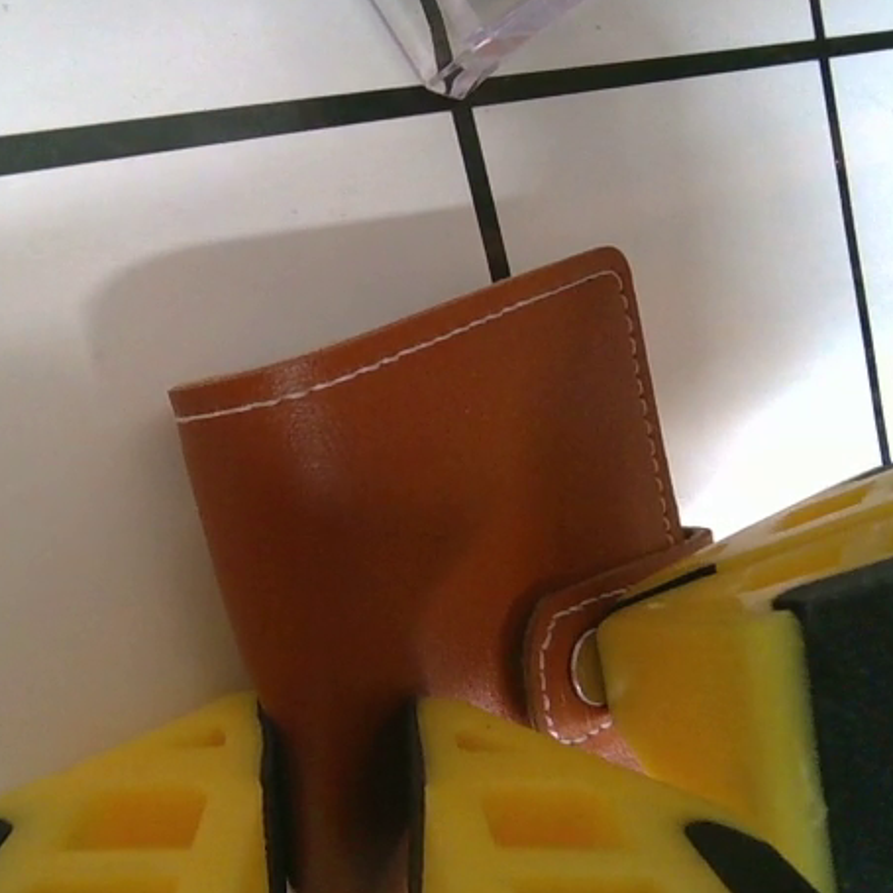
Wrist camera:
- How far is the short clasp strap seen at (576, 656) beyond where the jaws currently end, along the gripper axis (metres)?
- 0.010 metres.
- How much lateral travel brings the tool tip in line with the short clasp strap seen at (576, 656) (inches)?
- Right 1.2 inches.
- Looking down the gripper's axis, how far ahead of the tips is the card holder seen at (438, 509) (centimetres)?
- 1.0 centimetres.
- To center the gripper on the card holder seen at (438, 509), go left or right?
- Right.
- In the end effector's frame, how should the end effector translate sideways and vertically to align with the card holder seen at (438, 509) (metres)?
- Right 0.011 metres; up 0.026 metres.
